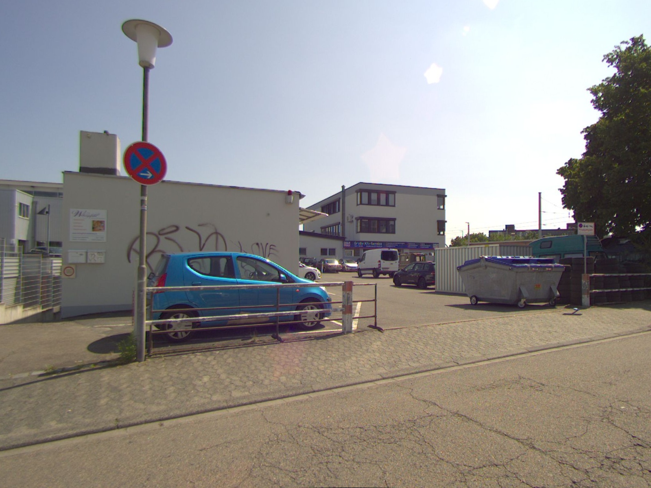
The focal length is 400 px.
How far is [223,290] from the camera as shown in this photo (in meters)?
7.03

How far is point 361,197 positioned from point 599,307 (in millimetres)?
42052

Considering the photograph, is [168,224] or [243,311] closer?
[243,311]

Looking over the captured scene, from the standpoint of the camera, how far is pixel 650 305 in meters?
10.6

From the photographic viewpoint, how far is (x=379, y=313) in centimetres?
985

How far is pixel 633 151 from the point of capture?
774 inches

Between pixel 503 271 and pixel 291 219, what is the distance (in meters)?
6.39

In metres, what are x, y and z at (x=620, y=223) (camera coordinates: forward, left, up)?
(18.21, -14.09, 0.96)

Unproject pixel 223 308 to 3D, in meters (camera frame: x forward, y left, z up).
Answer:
(7.05, 1.74, -1.08)

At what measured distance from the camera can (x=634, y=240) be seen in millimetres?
17256

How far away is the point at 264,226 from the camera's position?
12.0 m

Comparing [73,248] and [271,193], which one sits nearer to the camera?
[73,248]

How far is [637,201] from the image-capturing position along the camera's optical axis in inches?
712

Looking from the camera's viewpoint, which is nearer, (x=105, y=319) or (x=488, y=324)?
(x=488, y=324)

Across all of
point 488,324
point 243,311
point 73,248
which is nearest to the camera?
point 243,311

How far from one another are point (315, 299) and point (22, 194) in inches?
1949

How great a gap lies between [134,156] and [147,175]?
29 centimetres

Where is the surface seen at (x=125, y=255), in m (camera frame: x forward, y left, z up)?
(10.89, 5.21, -0.28)

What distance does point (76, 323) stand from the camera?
843 cm

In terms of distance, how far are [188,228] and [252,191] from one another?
2.02 metres

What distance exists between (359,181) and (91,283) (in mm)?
42922

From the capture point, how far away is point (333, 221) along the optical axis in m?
60.9

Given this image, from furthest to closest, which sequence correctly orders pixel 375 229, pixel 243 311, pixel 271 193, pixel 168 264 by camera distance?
pixel 375 229
pixel 271 193
pixel 243 311
pixel 168 264
